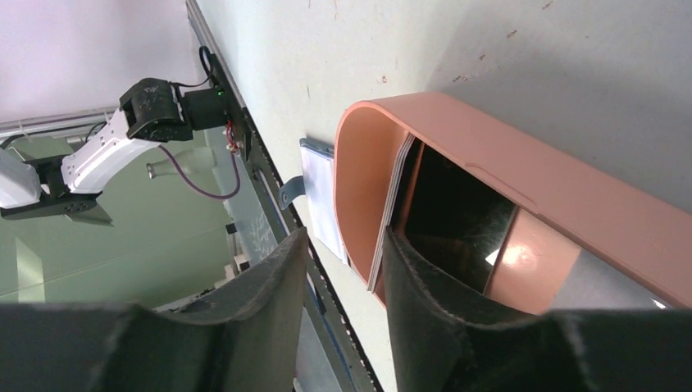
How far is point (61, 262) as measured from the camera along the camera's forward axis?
4.850 ft

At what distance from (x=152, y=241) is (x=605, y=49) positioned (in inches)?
72.72

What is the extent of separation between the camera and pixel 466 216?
0.521 ft

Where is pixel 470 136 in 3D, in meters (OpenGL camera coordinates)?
(0.044, 0.021, -0.126)

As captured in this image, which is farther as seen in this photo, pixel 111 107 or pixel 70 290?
pixel 70 290

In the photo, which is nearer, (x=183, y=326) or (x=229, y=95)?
(x=183, y=326)

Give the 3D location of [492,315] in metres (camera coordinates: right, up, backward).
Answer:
(0.027, -0.022, -0.065)

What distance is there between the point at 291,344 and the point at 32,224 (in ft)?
5.412

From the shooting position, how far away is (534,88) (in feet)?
0.414

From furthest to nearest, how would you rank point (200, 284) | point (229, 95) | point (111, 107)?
1. point (200, 284)
2. point (111, 107)
3. point (229, 95)

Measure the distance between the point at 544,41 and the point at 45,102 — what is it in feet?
3.162

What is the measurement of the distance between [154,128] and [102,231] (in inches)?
48.62

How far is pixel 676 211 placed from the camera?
0.098 metres

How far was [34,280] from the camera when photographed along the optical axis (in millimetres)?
1481

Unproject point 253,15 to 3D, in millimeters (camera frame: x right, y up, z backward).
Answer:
(-99, 193, -378)

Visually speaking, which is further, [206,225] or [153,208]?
[206,225]

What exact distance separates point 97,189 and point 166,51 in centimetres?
35.4

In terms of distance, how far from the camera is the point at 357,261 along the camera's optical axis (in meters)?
0.200

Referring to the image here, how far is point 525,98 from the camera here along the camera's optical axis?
13.1 centimetres

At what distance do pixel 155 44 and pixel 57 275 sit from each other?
4.293ft

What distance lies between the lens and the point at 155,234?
1.624 metres

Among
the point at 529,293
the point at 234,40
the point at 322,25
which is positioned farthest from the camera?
the point at 234,40

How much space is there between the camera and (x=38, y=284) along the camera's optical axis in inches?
59.17
